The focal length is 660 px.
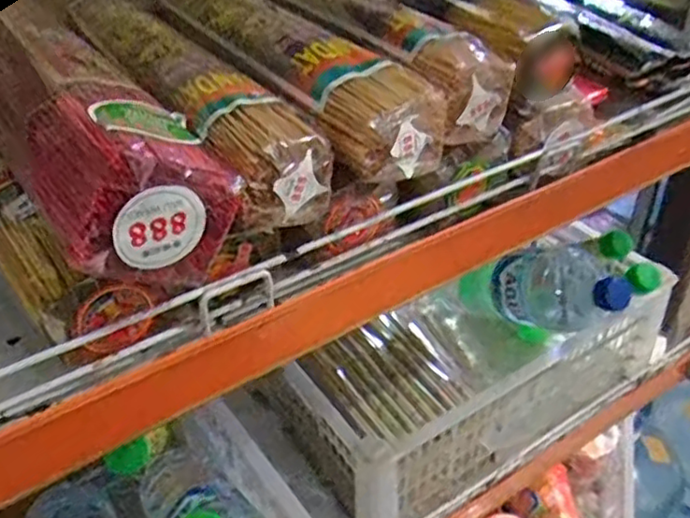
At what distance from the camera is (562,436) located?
703mm

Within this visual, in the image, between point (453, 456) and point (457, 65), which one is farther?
point (453, 456)

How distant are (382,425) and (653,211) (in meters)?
1.422

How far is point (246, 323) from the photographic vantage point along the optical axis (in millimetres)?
357

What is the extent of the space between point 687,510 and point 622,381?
756 millimetres

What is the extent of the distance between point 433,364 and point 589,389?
0.720 feet

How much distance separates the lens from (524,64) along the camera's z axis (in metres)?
0.394

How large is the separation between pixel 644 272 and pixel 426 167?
368mm

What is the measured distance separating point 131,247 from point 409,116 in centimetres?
14.8

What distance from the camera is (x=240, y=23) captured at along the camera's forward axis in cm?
40.9

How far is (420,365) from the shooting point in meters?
0.657

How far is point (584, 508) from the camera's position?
102.3 cm

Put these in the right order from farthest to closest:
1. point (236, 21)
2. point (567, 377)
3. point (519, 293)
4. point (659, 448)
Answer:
1. point (659, 448)
2. point (567, 377)
3. point (519, 293)
4. point (236, 21)

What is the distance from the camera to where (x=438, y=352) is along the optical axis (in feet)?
2.494

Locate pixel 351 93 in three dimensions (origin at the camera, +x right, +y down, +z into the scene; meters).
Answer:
(0.003, -0.085, 0.332)

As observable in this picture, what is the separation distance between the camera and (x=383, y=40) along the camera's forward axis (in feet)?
1.272

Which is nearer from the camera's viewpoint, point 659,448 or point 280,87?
point 280,87

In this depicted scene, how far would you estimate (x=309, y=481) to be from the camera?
676 mm

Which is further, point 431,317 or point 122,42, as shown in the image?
point 431,317

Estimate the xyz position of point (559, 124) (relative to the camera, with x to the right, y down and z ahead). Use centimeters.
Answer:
(14.4, -9.0, 43.3)

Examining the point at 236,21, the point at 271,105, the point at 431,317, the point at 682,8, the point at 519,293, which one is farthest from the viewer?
the point at 682,8

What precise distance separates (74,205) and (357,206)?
16.3 centimetres

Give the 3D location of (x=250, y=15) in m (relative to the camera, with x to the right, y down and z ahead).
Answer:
(-0.060, -0.153, 0.408)
